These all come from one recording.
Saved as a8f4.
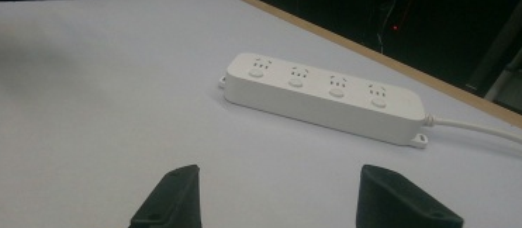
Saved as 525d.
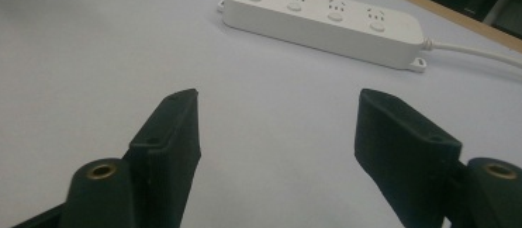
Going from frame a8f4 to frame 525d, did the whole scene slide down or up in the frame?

Up

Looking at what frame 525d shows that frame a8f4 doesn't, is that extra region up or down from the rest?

Down

